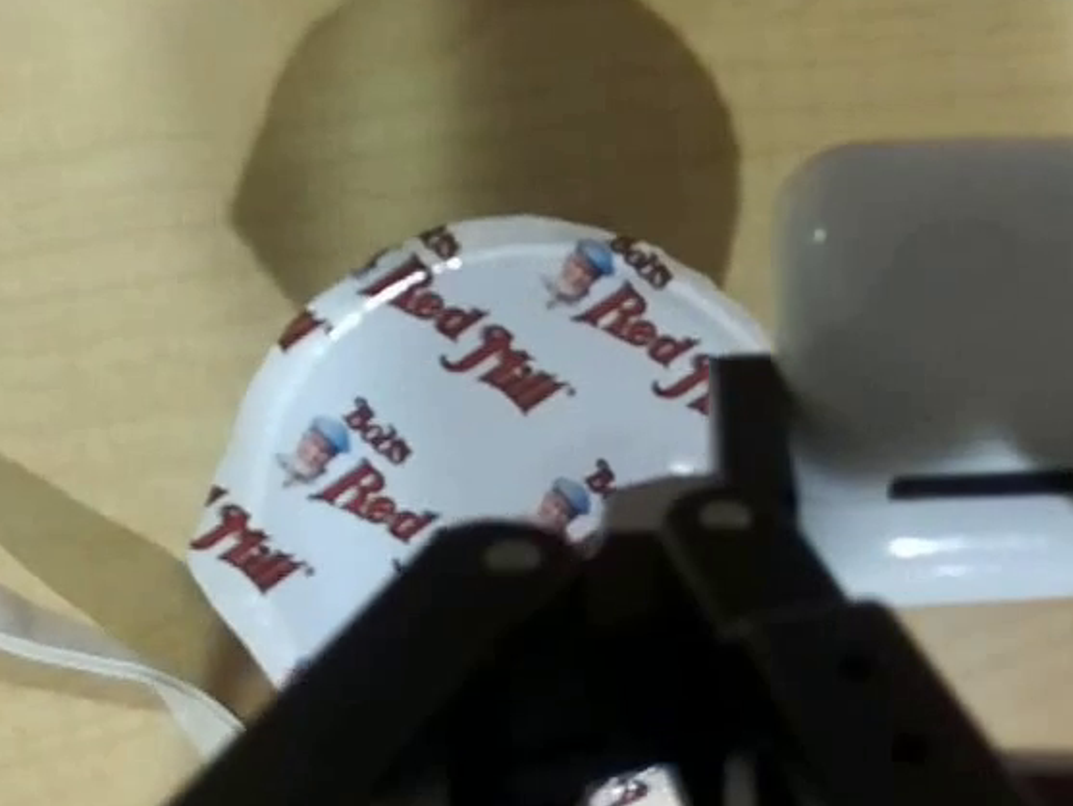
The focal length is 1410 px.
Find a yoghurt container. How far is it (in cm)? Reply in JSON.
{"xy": [482, 384], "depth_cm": 23.0}
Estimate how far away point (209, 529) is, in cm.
22.9
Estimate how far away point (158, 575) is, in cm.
31.5
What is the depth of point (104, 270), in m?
0.305
